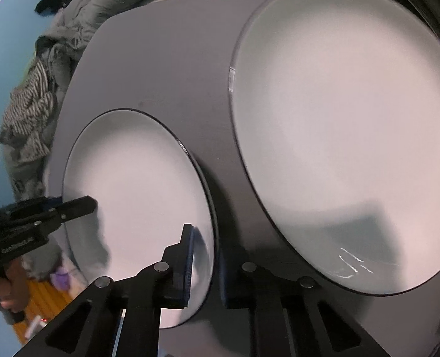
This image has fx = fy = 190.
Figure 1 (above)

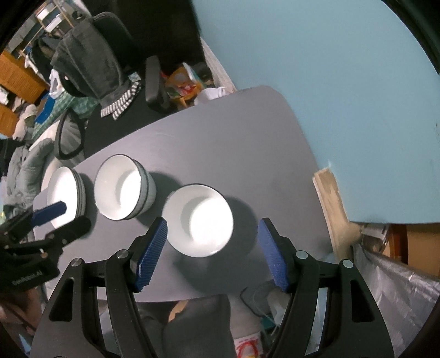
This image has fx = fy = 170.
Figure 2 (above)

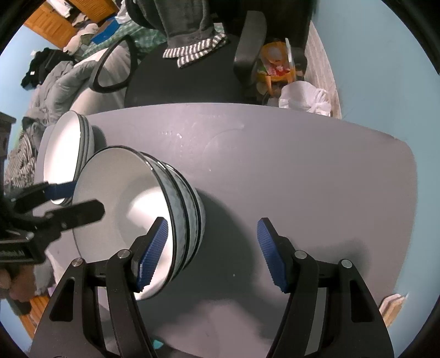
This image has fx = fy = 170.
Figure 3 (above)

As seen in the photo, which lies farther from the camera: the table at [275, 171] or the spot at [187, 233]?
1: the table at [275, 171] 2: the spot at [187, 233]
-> 1: the table at [275, 171]
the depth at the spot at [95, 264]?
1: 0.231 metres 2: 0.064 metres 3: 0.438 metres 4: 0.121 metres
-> 2: 0.064 metres
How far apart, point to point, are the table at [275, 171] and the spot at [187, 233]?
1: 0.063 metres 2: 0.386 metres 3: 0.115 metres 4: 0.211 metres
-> 3: 0.115 metres
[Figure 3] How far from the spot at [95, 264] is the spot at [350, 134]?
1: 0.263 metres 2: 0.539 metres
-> 1: 0.263 metres
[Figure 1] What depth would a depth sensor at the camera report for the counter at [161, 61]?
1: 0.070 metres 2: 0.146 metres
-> 2: 0.146 metres
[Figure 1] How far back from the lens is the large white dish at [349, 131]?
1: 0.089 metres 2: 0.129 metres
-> 1: 0.089 metres
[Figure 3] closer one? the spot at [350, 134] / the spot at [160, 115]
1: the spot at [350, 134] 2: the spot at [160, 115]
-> 1: the spot at [350, 134]
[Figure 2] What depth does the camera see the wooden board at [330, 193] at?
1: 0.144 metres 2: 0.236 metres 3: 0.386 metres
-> 2: 0.236 metres
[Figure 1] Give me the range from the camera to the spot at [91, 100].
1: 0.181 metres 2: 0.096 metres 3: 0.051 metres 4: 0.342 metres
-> 1: 0.181 metres
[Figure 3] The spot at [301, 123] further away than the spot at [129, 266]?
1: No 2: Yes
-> 2: Yes
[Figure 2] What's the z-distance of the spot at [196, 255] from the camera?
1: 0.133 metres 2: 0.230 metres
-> 2: 0.230 metres
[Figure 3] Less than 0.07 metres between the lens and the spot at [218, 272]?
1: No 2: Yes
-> 1: No
